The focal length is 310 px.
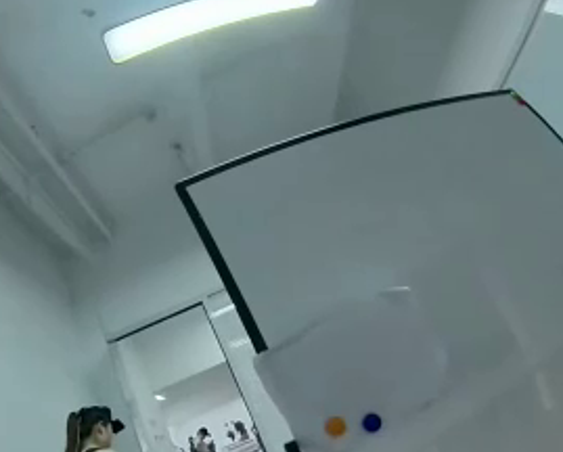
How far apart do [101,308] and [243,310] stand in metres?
2.748

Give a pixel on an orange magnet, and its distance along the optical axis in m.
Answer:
(335, 425), 0.452 m

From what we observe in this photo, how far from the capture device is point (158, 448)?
6.873 ft

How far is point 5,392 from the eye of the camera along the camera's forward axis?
1.197 meters

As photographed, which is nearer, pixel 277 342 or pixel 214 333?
pixel 277 342

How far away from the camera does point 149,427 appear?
2.181m

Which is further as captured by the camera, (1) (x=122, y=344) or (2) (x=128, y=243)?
(2) (x=128, y=243)

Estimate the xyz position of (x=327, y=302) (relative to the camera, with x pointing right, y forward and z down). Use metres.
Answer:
(0.086, 0.577, 0.133)

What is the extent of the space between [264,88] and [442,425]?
303.9 centimetres

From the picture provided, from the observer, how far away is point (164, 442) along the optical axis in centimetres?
213.8

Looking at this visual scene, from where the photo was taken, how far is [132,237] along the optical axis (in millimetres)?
3099

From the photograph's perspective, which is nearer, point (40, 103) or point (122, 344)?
point (40, 103)

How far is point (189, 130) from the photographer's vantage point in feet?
9.573

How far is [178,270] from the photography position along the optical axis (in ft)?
9.614

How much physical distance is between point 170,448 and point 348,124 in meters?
2.683

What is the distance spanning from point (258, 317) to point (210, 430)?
2.385 meters

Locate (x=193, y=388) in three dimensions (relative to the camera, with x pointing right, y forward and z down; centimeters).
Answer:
(-72.5, 245.6, 141.0)

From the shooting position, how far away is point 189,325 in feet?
8.932
